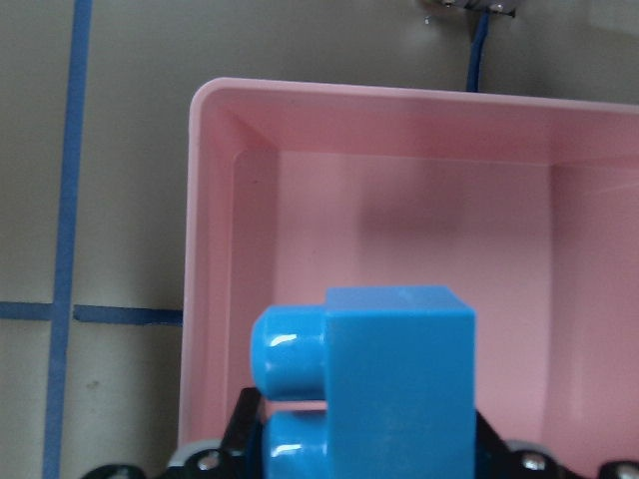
Question: How much distance separates the camera from the point at <48, 53>?
Answer: Roughly 25.9 cm.

Question: How much distance separates the camera from the point at <368, 139>?
Answer: Roughly 24.3 cm.

Question: How much distance separates the camera from the point at <312, 465>?
Answer: Roughly 12.4 cm.

Question: How much distance separates the camera from the point at <522, 149>?
Answer: Roughly 25.4 cm.

Question: How much distance separates the camera from the point at <512, 71>?
Answer: Roughly 29.2 cm.

Question: How much distance separates the camera from the point at <562, 298>?
Answer: Roughly 29.4 cm.

